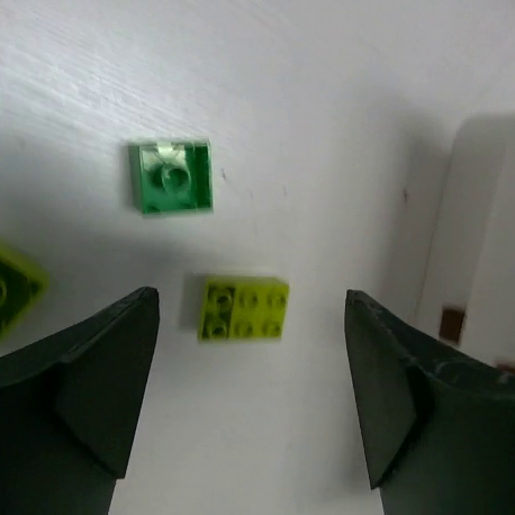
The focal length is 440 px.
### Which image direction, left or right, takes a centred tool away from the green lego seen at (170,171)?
Right

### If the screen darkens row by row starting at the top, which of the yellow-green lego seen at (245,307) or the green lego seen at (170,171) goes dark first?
The green lego

